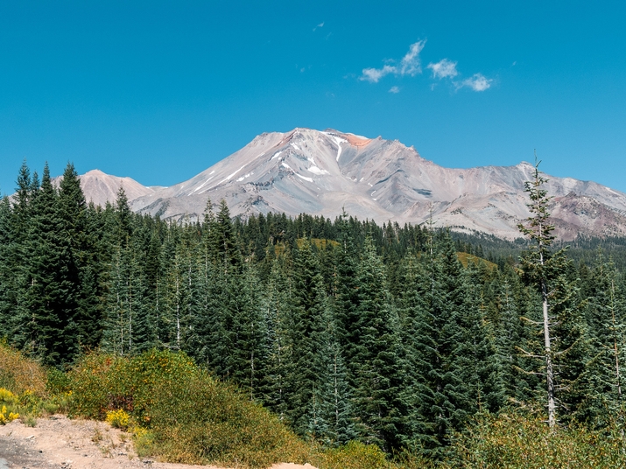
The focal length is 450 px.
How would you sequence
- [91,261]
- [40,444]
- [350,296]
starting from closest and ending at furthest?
[40,444] → [350,296] → [91,261]

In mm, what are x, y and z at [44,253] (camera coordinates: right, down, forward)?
(-29487, 2094, 50214)

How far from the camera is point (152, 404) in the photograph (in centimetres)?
1868

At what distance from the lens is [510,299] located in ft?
211

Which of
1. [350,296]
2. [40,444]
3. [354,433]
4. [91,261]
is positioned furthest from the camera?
[91,261]

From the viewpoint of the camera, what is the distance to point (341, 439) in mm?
39308

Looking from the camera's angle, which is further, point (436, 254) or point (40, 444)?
point (436, 254)

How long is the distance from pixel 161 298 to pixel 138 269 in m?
5.01

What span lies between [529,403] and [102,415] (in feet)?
87.6

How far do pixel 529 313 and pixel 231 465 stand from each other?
157 feet

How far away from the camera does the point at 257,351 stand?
48.6 metres

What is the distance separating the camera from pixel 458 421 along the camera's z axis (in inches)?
1425

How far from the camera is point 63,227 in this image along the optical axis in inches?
2233

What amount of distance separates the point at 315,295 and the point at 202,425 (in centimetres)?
3725

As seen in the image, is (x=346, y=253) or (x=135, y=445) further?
(x=346, y=253)

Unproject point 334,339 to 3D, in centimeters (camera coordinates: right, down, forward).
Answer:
(225, 1065, 4557)

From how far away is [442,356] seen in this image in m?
37.6

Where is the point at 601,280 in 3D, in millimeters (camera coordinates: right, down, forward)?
(36501, 5834, 55687)

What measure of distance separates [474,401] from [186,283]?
38754 mm

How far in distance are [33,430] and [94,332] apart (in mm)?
43111

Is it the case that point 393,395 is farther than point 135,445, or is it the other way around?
point 393,395

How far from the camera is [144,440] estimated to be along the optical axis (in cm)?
1621

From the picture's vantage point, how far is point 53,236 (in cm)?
5215
